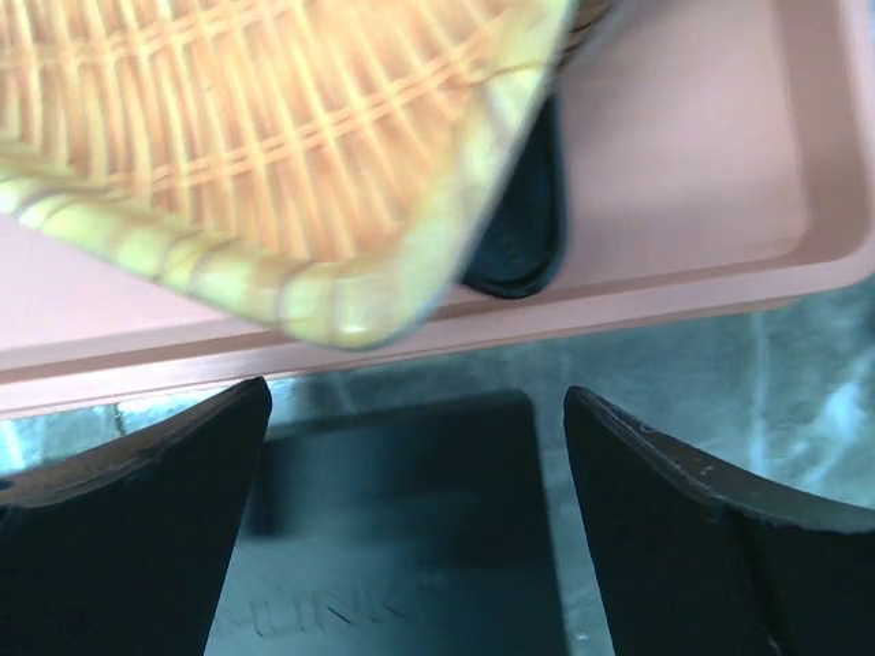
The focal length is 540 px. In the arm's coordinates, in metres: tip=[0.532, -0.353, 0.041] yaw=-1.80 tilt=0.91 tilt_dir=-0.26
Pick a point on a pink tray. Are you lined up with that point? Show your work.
Pink tray: pixel (718, 116)
Where the gripper would land if lowered vertically: (415, 388)
Error right in the image ≈ 0.087 m
Error up in the image ≈ 0.081 m
Image right, in the arm's axes = (cos(yaw), sin(yaw)) = (cos(-1.80), sin(-1.80)) = (-0.227, -0.974)
Image up, in the arm's axes = (-sin(yaw), cos(yaw)) = (0.974, -0.227)
Move = error right · image right + error up · image up = 0.087 · (-0.227, -0.974) + 0.081 · (0.974, -0.227) = (0.059, -0.103) m
Goal = tip + move = (0.532, -0.353) + (0.059, -0.103) = (0.591, -0.456) m
Length of the move = √(0.059² + (-0.103)²) = 0.119 m
Lined up (within 0.02 m)? 0.119 ≥ 0.02, so no
